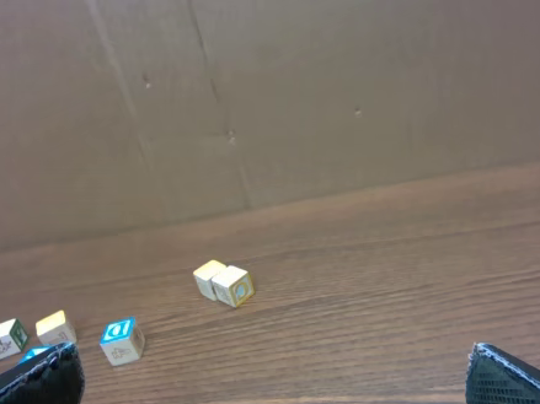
Judging by eye, the yellow-faced cube @ (233, 284) is 41.3 centimeters from the camera.
The span of the yellow-faced cube @ (233, 284) from edge to edge is 4.2 centimeters.
